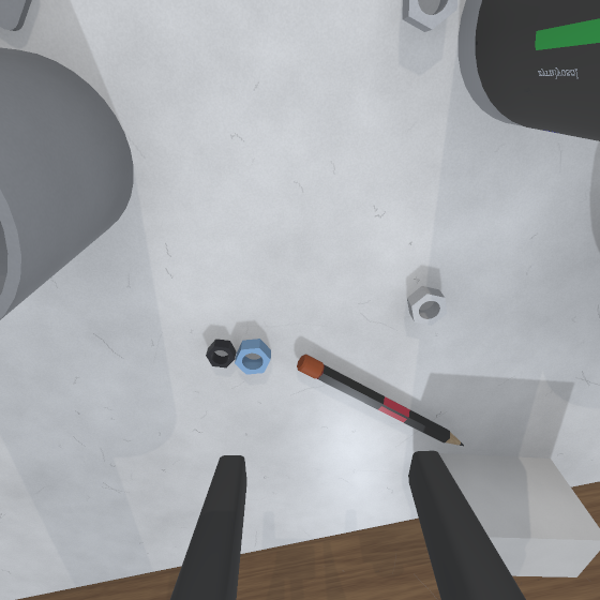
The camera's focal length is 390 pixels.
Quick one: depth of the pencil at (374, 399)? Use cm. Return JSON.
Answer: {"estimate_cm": 21.4}
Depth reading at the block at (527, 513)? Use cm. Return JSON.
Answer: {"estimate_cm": 22.0}
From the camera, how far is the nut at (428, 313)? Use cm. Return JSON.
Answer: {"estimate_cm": 19.4}
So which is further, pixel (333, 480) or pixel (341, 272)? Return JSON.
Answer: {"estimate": "pixel (333, 480)"}
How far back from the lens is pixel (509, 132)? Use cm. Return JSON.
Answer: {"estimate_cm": 15.7}
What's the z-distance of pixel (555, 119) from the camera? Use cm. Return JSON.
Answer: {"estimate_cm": 11.0}
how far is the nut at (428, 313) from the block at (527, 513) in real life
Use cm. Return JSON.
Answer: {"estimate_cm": 13.3}
